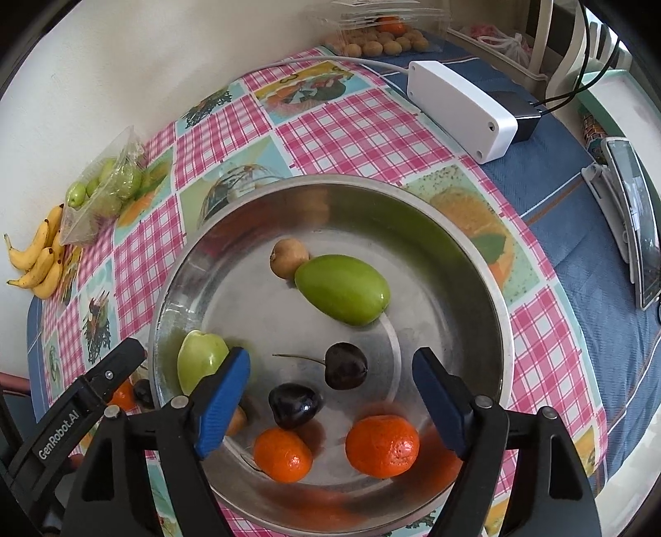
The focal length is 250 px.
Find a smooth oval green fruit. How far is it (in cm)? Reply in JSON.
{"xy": [345, 288], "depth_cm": 13.2}
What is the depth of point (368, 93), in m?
0.210
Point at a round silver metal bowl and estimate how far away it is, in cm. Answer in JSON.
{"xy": [221, 288], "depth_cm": 18.1}
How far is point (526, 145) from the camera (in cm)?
16.4
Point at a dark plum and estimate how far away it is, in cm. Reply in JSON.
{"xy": [294, 405], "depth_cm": 13.2}
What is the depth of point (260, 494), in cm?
12.5
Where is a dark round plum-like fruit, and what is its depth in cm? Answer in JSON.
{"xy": [345, 360], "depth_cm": 13.4}
